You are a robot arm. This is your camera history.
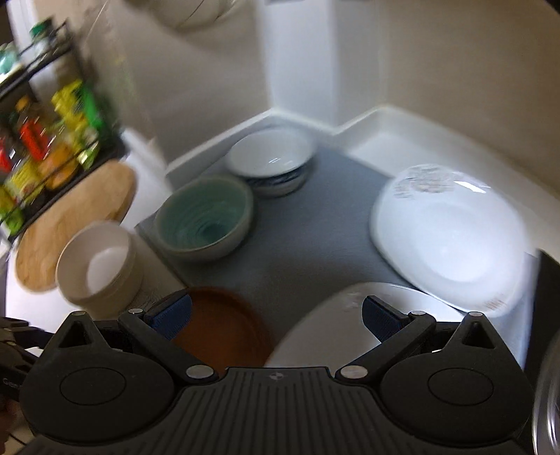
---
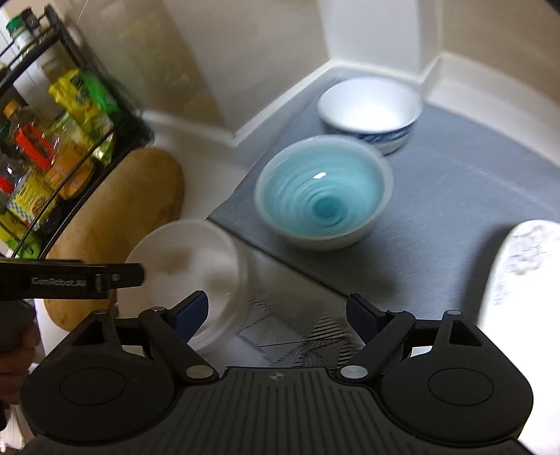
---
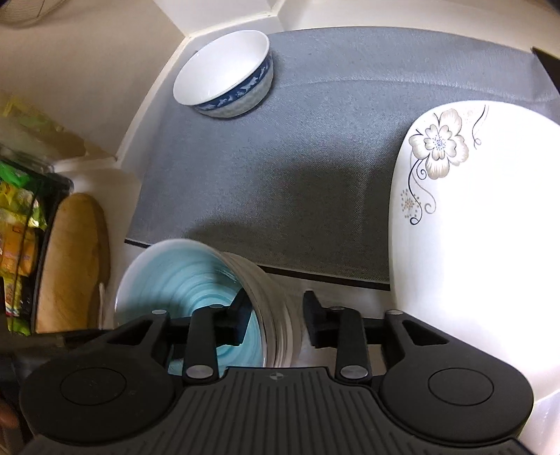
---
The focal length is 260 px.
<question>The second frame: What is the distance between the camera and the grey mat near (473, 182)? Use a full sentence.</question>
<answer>Along the camera's viewing axis, the grey mat near (473, 182) is 23.2 cm out.</answer>
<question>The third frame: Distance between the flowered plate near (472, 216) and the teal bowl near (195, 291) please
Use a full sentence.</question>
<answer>A string stretched from the flowered plate near (472, 216) to the teal bowl near (195, 291) would measure 20.8 cm.</answer>
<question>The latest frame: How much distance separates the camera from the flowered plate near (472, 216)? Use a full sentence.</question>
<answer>From the lens, the flowered plate near (472, 216) is about 15.1 cm away.</answer>
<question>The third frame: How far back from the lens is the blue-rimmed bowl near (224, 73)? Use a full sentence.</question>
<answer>From the lens, the blue-rimmed bowl near (224, 73) is about 27.2 cm away.</answer>
